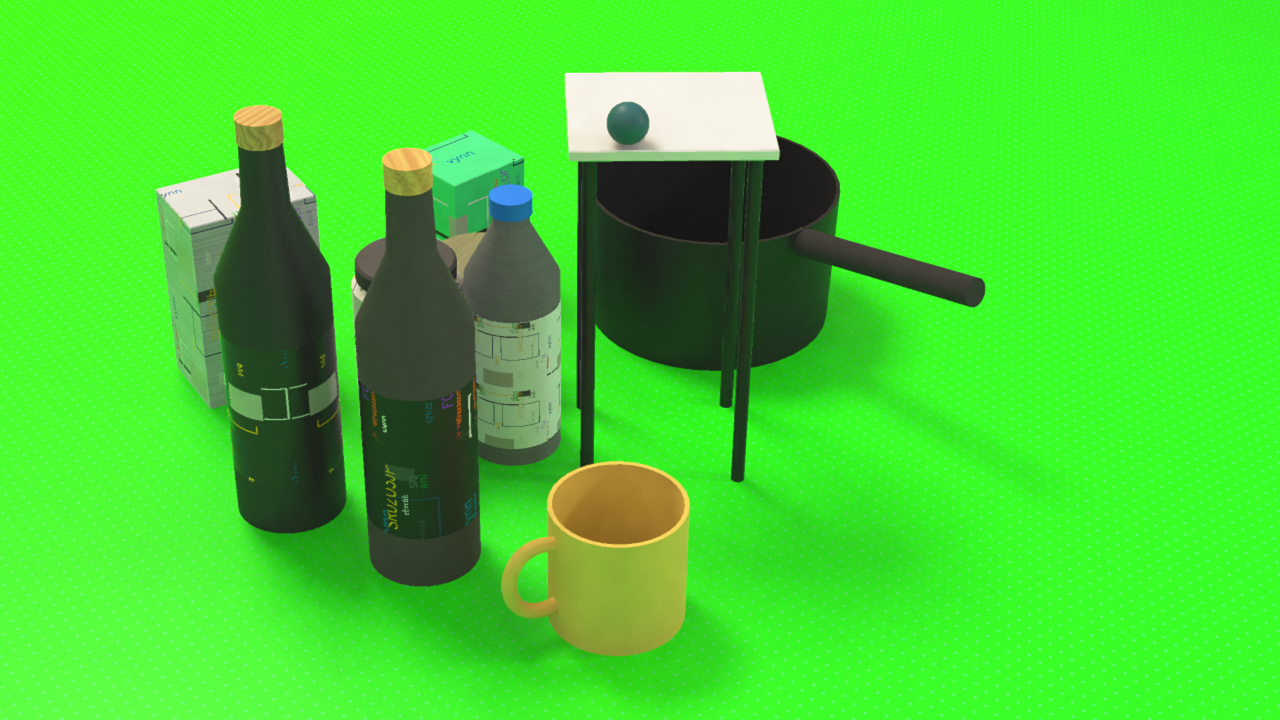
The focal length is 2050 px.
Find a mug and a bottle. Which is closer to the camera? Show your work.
Mug: pixel (611, 578), depth ≈ 128.1 cm
Bottle: pixel (515, 334), depth ≈ 142.5 cm
Depths: 128.1 < 142.5
Closer: mug
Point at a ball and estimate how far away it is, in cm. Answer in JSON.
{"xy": [627, 123], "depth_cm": 130.4}
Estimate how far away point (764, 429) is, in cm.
153.2
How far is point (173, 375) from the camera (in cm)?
157.6
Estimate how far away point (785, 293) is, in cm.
157.6
